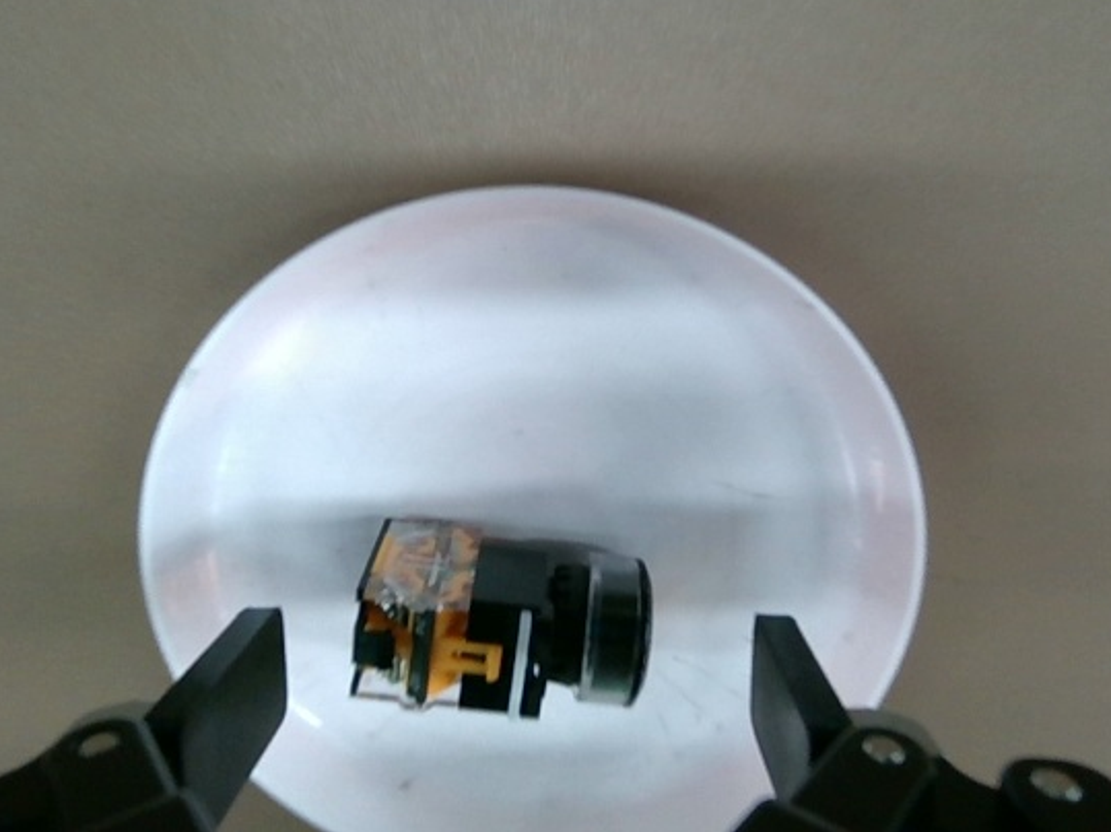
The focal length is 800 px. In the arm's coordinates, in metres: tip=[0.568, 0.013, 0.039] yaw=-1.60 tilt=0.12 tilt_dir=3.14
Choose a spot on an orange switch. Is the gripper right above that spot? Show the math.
Orange switch: pixel (501, 629)
Spot straight below the gripper: (528, 600)
Error right in the picture ≈ -0.006 m
Error up in the picture ≈ -0.005 m
Picture right, in the arm's axes = (cos(yaw), sin(yaw)) = (cos(-1.60), sin(-1.60)) = (-0.029, -1.000)
Picture up, in the arm's axes = (-sin(yaw), cos(yaw)) = (1.000, -0.029)
Move = error right * picture right + error up * picture up = -0.006 * (-0.029, -1.000) + (-0.005) * (1.000, -0.029) = (-0.005, 0.006) m
Target = tip + move = (0.568, 0.013) + (-0.005, 0.006) = (0.563, 0.019) m
Distance to move = sqrt((-0.005)^2 + 0.006^2) = 0.008 m
Lined up (within 0.02 m)? 0.008 < 0.02, so yes
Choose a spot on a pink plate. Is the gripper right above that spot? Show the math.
Pink plate: pixel (532, 340)
Spot straight below the gripper: (528, 600)
Error right in the picture ≈ 0.000 m
Error up in the picture ≈ 0.052 m
Picture right, in the arm's axes = (cos(yaw), sin(yaw)) = (cos(-1.60), sin(-1.60)) = (-0.029, -1.000)
Picture up, in the arm's axes = (-sin(yaw), cos(yaw)) = (1.000, -0.029)
Move = error right * picture right + error up * picture up = 0.000 * (-0.029, -1.000) + 0.052 * (1.000, -0.029) = (0.052, -0.002) m
Target = tip + move = (0.568, 0.013) + (0.052, -0.002) = (0.620, 0.011) m
Distance to move = sqrt(0.052^2 + (-0.002)^2) = 0.052 m
Lined up (within 0.02 m)? 0.052 >= 0.02, so no
